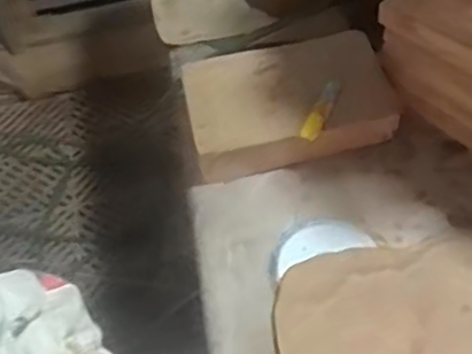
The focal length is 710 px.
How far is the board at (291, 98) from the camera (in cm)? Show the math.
Opposite edges: (189, 127), (390, 83)
True size ~ 23.8 cm
Apparent size = sqrt((390 - 189)**2 + (127 - 83)**2) = 206 px
Distance = focal length * true size / apparent size = 710 * 23.8 / 206 = 82.0 cm
